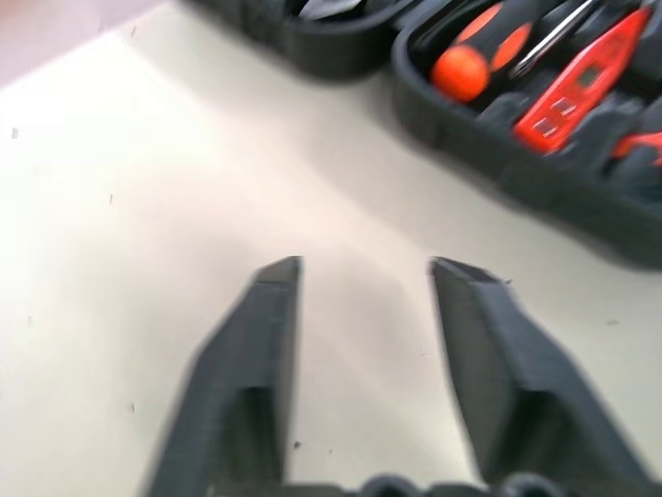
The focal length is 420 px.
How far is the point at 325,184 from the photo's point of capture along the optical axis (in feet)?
0.53

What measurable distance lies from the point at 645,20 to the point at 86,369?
0.26 metres

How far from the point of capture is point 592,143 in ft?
0.47

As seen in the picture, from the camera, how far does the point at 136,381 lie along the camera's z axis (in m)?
0.13

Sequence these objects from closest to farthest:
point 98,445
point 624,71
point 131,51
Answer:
point 98,445
point 624,71
point 131,51

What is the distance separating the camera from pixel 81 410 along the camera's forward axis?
0.411 ft

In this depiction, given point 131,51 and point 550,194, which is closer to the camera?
point 550,194

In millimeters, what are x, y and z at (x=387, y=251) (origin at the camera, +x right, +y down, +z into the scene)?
(20, 1, 145)

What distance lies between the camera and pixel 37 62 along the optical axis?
0.21 meters

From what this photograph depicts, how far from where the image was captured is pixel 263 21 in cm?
17.6

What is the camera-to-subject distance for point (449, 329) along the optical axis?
9.7 centimetres

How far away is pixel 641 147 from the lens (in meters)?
0.14

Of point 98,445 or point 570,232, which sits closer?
point 98,445

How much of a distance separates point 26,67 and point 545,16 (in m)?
0.25

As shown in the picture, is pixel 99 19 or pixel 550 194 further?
pixel 99 19

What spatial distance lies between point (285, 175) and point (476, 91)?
81 mm

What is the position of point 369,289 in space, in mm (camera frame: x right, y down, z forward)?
(13, 13, 136)

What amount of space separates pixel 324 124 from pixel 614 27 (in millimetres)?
129

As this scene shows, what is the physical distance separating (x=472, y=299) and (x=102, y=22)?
0.818ft

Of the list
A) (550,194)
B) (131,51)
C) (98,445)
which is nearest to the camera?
(98,445)

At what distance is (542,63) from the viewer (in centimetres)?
17.4

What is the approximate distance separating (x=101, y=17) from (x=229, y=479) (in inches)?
10.06

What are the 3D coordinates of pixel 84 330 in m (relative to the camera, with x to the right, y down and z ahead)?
(-0.082, 0.027, 0.137)
